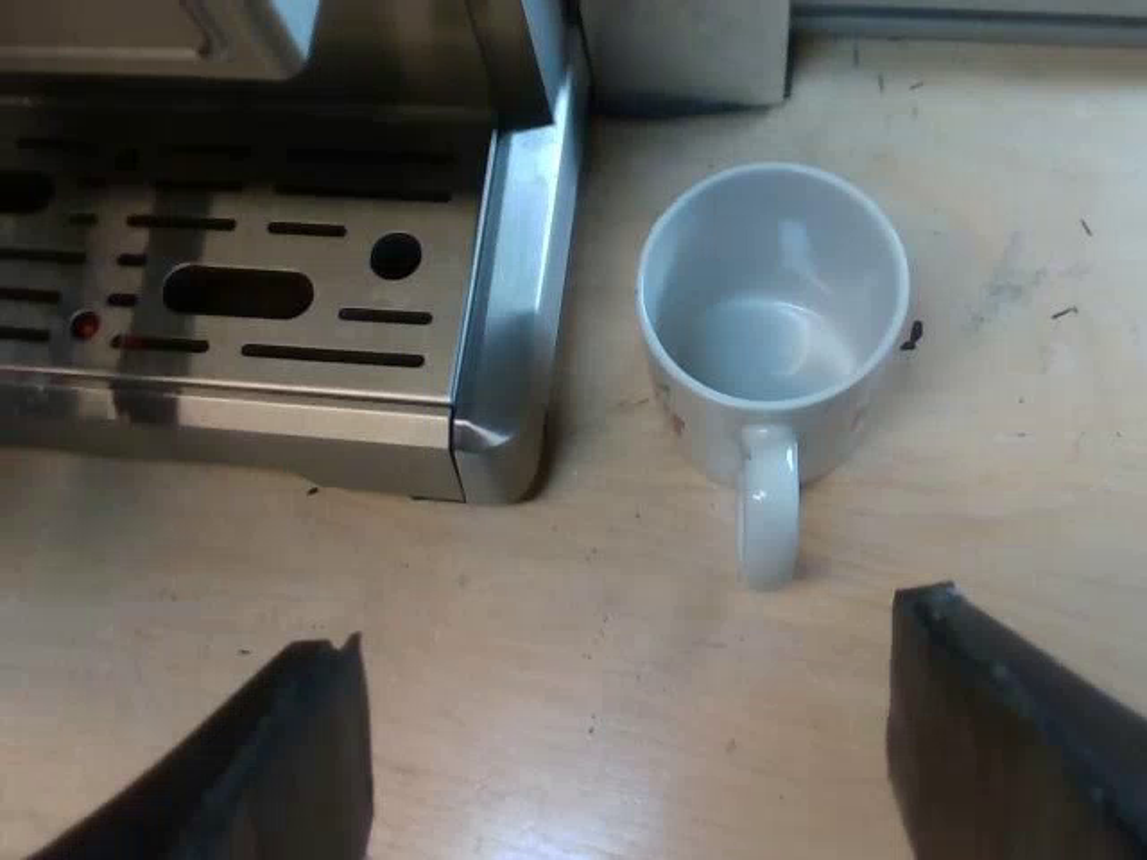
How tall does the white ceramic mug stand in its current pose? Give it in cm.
I'd say 9.4 cm.

